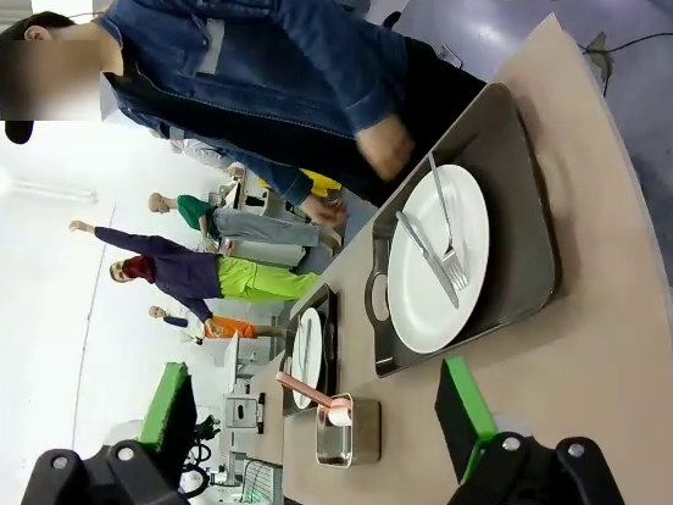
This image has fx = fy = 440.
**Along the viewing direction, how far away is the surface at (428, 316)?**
roughly 59.8 cm

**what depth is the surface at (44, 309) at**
roughly 417.8 cm

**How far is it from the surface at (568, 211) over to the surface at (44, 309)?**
roughly 519.1 cm

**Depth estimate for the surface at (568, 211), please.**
roughly 39.5 cm

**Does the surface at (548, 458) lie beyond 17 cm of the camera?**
no

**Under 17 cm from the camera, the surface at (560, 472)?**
yes

